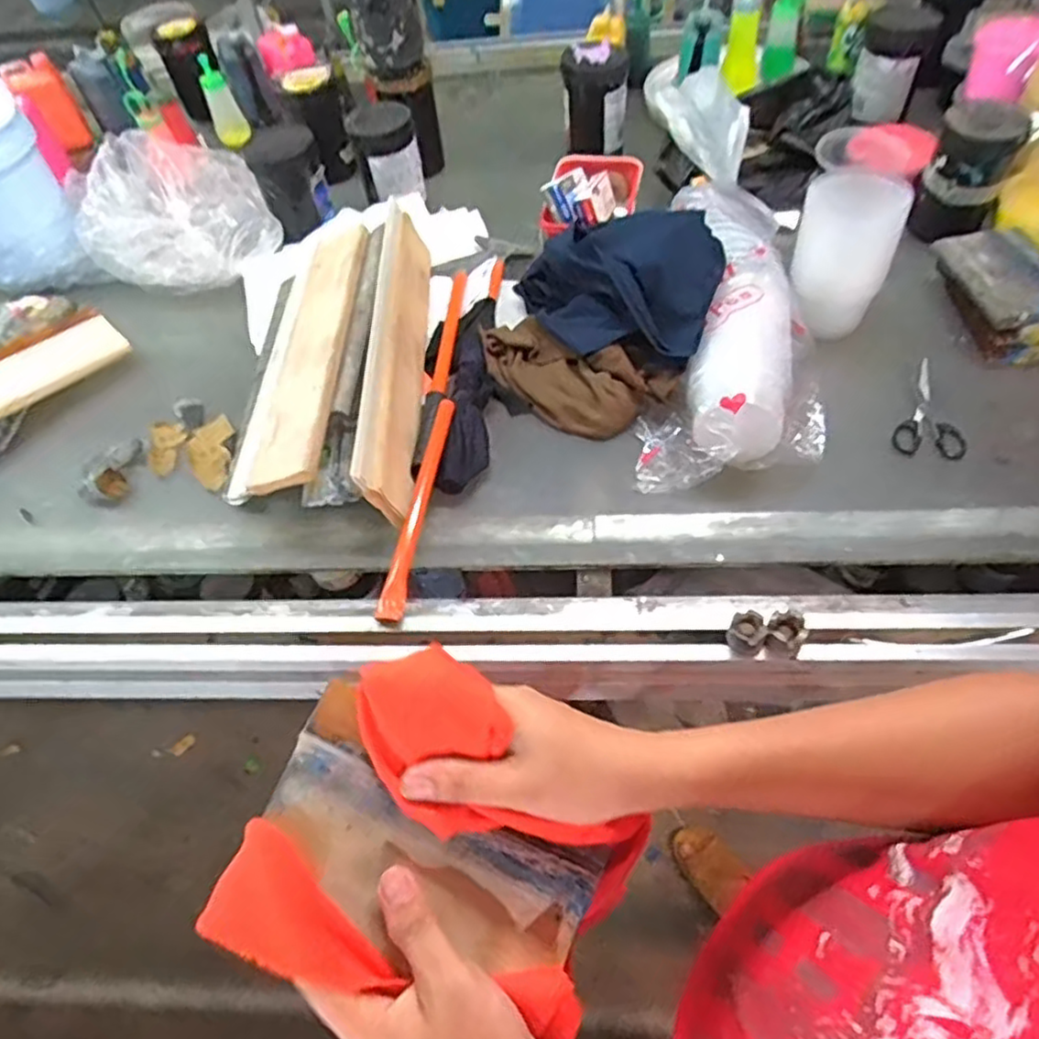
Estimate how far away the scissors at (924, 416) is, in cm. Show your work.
Edges: (920, 362), (964, 457)
Actual size across the line of sight ≈ 12.8 cm
Size in pixels = √((964 − 920)² + (457 − 362)²) = 105 px
Focal length ≈ 700 px
Depth = focal length × actual size ÷ size in pixels = 700 × 12.8 ÷ 105 = 85.3 cm
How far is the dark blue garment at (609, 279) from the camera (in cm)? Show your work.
Edges: (518, 283), (719, 283)
Actual size across the line of sight ≈ 26.5 cm
Size in pixels = 719 − 518 = 201 px
Depth = focal length × actual size ÷ size in pixels = 700 × 26.5 ÷ 201 = 92.3 cm
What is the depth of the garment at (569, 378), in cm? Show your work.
Edges: (483, 334), (674, 392)
Actual size across the line of sight ≈ 25.9 cm
Size in pixels = √((674 − 483)² + (392 − 334)²) = 200 px
Depth = focal length × actual size ÷ size in pixels = 700 × 25.9 ÷ 200 = 90.7 cm
